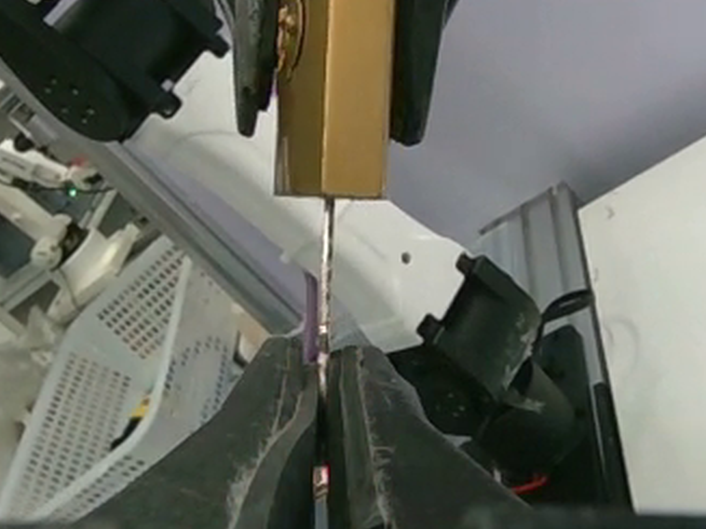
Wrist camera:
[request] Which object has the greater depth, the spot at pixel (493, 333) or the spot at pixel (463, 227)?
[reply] The spot at pixel (463, 227).
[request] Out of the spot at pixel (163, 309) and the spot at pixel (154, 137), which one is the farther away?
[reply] The spot at pixel (163, 309).
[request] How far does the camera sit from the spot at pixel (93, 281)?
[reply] Around 1.477 meters.
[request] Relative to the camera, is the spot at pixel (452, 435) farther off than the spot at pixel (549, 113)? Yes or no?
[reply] No.
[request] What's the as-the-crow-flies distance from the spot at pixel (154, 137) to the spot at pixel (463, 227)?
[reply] Around 0.437 meters.
